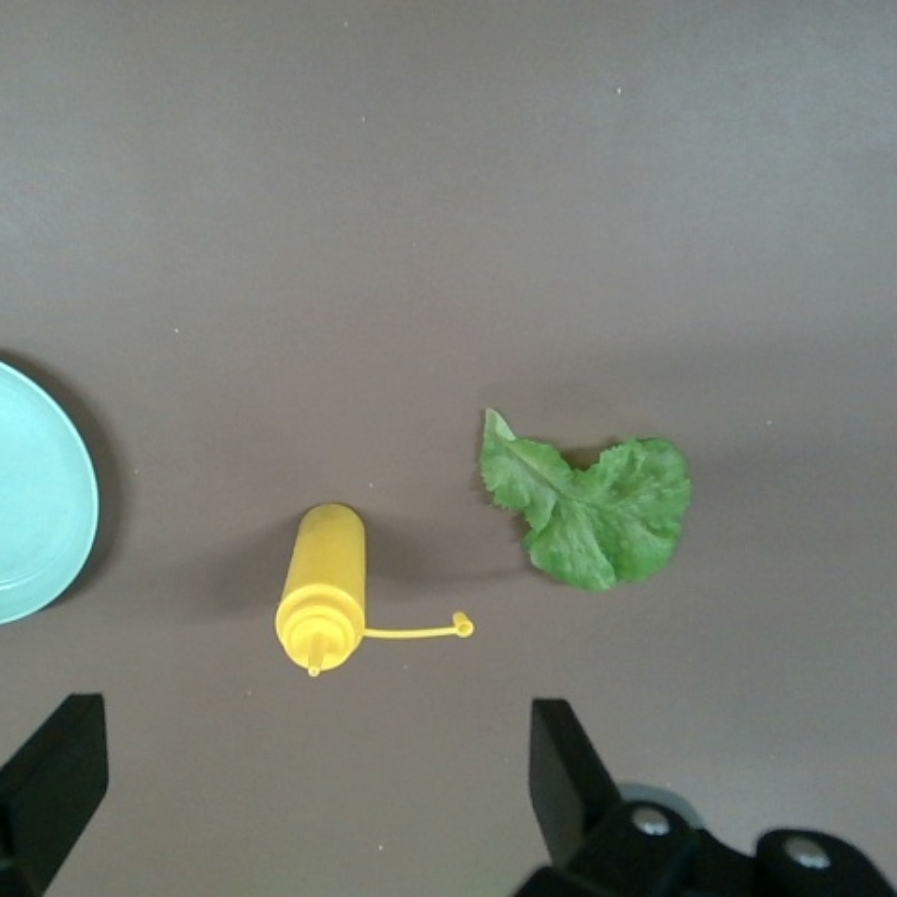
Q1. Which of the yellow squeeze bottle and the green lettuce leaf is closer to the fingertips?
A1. the yellow squeeze bottle

